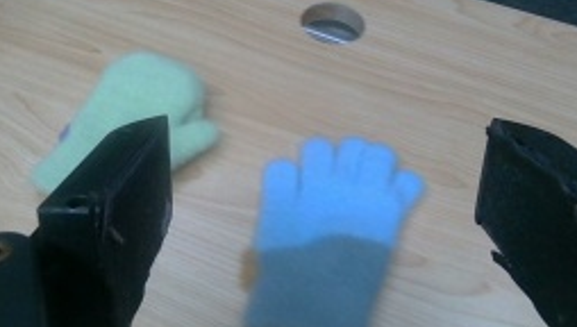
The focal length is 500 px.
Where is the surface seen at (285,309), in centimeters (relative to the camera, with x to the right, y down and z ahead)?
(-0.2, 6.7, 23.0)

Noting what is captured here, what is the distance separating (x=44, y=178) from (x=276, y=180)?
12.7cm

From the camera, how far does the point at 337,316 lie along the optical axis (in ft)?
0.75

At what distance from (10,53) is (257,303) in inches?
9.90

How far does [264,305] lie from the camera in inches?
9.14

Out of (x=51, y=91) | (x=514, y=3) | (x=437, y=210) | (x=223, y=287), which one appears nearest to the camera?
(x=223, y=287)

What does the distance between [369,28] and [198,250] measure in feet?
0.71

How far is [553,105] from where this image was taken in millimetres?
339

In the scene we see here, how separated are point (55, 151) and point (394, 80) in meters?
0.22

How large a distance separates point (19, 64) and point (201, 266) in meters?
0.20

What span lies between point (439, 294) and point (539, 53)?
0.22 metres

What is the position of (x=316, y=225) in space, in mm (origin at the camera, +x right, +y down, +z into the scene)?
(15, 32, 263)

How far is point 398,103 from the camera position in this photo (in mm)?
331

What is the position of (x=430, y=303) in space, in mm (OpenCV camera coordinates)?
(71, 70, 254)

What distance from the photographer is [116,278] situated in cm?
7.2

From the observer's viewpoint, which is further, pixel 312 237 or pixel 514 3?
pixel 514 3

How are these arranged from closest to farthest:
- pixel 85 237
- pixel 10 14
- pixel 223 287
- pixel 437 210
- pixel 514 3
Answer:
pixel 85 237 < pixel 223 287 < pixel 437 210 < pixel 10 14 < pixel 514 3

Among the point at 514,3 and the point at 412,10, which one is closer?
the point at 412,10

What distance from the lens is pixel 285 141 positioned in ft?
1.01

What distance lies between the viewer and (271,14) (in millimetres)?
377

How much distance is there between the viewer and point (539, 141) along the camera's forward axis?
3.38 inches

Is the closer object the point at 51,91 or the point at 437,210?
the point at 437,210

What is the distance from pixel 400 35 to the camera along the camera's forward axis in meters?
0.37
